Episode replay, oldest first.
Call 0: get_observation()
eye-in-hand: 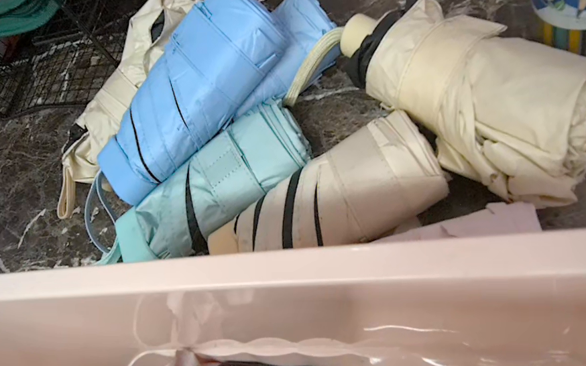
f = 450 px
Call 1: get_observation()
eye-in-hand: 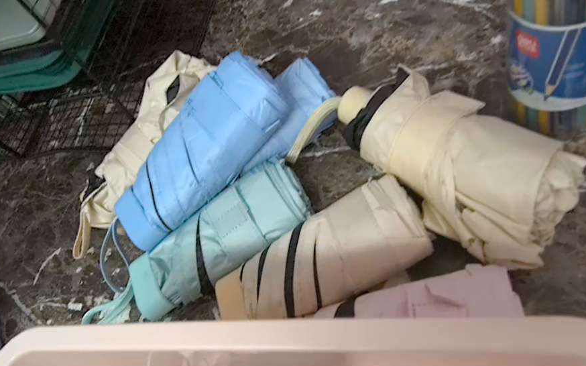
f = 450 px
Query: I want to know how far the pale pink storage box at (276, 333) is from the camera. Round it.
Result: 18cm
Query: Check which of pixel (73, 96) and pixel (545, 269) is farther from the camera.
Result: pixel (73, 96)
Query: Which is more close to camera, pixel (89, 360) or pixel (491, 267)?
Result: pixel (89, 360)
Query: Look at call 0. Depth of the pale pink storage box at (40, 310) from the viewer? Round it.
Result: 20cm
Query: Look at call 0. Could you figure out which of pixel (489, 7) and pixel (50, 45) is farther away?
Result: pixel (50, 45)
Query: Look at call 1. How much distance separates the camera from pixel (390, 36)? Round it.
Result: 42cm
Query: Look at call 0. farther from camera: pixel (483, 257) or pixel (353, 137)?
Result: pixel (353, 137)
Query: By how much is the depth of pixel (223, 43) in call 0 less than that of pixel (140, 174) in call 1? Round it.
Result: 6cm
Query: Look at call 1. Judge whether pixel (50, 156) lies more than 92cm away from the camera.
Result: no
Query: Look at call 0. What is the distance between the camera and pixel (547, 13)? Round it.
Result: 27cm
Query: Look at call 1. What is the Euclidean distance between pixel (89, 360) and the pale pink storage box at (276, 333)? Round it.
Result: 11cm
